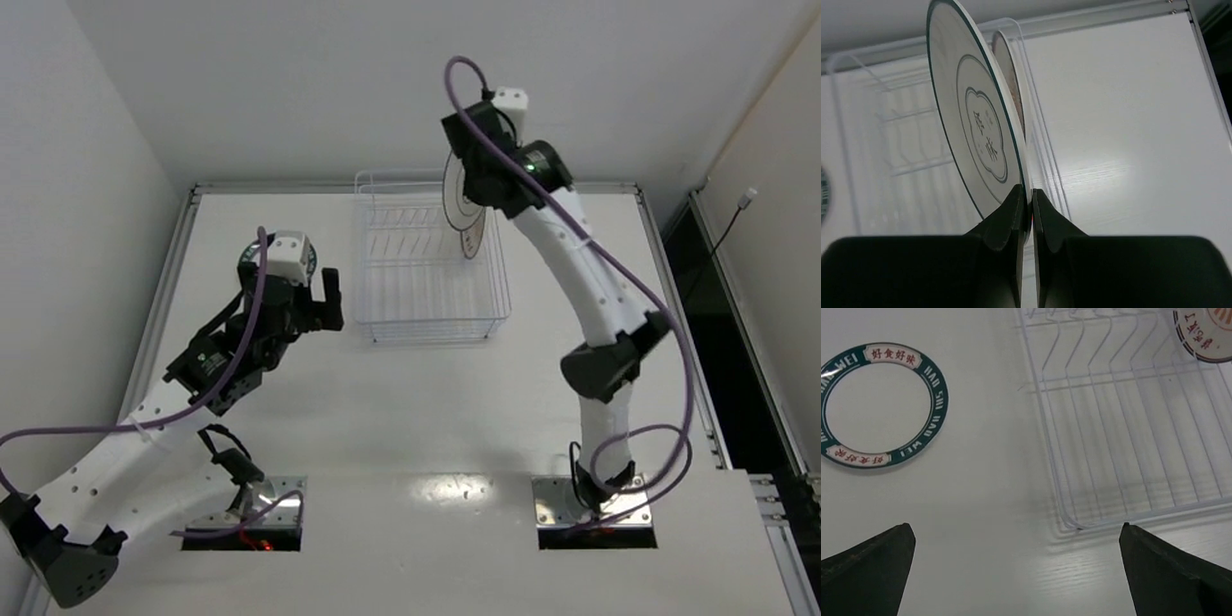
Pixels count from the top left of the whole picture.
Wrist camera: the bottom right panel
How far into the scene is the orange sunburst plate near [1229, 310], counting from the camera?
41.3 cm.
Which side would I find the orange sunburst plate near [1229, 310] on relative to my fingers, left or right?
Right.
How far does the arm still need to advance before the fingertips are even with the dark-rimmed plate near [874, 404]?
29.0 cm.
